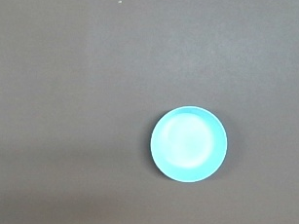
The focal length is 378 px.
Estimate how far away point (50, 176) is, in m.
0.638
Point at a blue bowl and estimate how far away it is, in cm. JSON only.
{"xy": [188, 145], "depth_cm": 60.6}
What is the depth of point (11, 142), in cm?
63.0
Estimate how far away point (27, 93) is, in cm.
61.6
